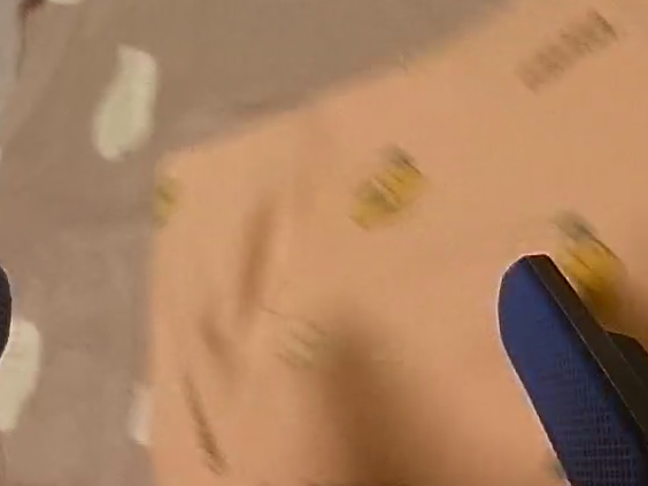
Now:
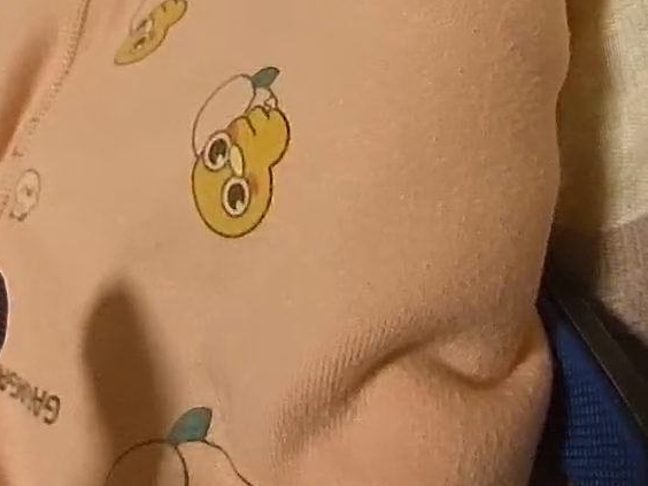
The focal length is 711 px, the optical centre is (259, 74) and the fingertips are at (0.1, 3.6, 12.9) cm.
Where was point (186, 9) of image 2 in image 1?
[426, 182]
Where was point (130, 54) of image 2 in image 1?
[378, 221]
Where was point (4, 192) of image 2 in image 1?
[274, 348]
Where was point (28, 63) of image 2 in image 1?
[258, 230]
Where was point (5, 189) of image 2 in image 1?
[274, 345]
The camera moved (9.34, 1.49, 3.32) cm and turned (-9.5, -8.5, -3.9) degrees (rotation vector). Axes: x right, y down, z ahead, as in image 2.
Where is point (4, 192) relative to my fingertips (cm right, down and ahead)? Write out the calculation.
Same point in image 1: (274, 348)
Lens distortion: large, but it mostly cancels out here
Without the rotation = (274, 348) rotated by (9.5, 8.5, 3.9) degrees = (363, 226)
Parallax in x = 363 - 4 = 359 px
Pixels from centre = 363 - 259 = 104 px
Depth = (focal length * move right - pixels from centre * move ahead) / parallax = (711 * 9.34 - 104 * 3.32) / 359 = (6640.74 - 345.28) / 359 = 6295.46 / 359 = 17.5 cm
Right of the camera ~ -6.6 cm
Down from the camera ~ 3.1 cm
Offset = (right, down, depth) - fingertips = (-6.6, 3.1, 17.5) - (0.1, 3.6, 12.9) = (-6.7, -0.5, 4.6) cm
If I closed now, would that point be between the fingertips? no
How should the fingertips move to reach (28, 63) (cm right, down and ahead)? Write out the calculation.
Same point in image 1: (258, 230)
Lens distortion: small
Without the rotation = (258, 230) rotated by (9.5, 8.5, 3.9) degrees = (357, 114)
Parallax in x = 357 - 28 = 329 px
Pixels from centre = 357 - 259 = 98 px
Depth = (focal length * move right - pixels from centre * move ahead) / parallax = (711 * 9.34 - 98 * 3.32) / 329 = (6640.74 - 325.36) / 329 = 6315.38 / 329 = 19.2 cm
Right of the camera ~ -6.5 cm
Down from the camera ~ -0.3 cm
Offset = (right, down, depth) - fingertips = (-6.5, -0.3, 19.2) - (0.1, 3.6, 12.9) = (-6.6, -3.9, 6.3) cm
If I closed now, would that point be between the fingertips? no
